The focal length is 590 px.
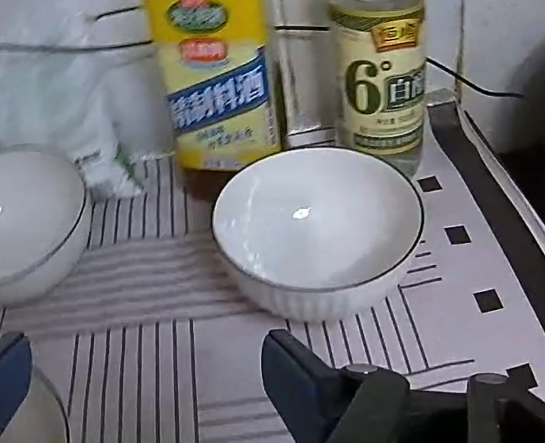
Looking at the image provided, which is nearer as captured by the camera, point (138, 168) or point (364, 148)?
point (364, 148)

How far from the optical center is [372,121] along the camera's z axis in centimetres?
39.5

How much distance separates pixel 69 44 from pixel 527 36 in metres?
0.383

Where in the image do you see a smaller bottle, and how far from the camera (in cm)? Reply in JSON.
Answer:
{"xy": [379, 19], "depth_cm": 34.5}

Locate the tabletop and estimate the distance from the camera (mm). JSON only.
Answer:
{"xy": [153, 375], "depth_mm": 329}

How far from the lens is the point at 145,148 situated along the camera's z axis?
48.2cm

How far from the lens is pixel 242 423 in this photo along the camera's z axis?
304 mm

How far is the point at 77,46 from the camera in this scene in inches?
15.07

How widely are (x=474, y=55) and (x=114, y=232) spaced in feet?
1.099

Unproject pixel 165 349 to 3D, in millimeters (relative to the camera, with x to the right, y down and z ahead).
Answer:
(-62, 77, 342)

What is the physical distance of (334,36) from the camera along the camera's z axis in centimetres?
37.5

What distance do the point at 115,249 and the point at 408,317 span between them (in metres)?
0.207

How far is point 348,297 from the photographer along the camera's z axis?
0.988 ft

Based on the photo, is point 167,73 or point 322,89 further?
point 322,89

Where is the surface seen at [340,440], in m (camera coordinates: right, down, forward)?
(0.010, 0.030, 0.077)

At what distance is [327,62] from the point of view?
0.459 metres

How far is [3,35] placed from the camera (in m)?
0.380

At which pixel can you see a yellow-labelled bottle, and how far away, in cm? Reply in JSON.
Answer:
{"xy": [210, 43], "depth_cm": 34.9}

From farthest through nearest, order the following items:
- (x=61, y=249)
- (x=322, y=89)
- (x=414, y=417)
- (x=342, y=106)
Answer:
(x=322, y=89), (x=342, y=106), (x=61, y=249), (x=414, y=417)

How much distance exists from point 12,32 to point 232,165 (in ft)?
0.617
